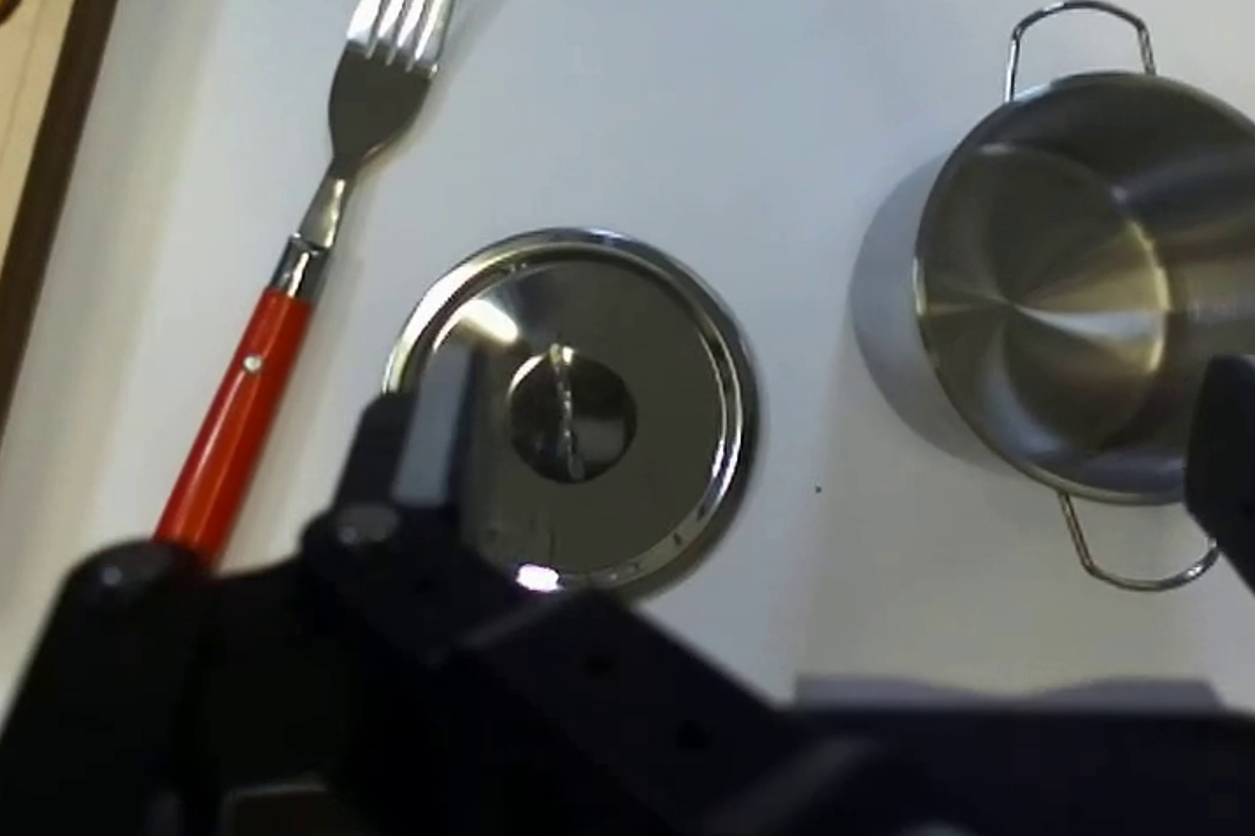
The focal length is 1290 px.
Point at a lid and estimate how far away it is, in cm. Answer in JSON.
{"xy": [611, 443], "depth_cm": 34.0}
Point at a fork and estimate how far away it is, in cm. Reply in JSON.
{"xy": [392, 48], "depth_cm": 35.0}
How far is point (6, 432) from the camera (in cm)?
34.2
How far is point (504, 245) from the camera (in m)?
0.345
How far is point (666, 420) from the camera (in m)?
0.341
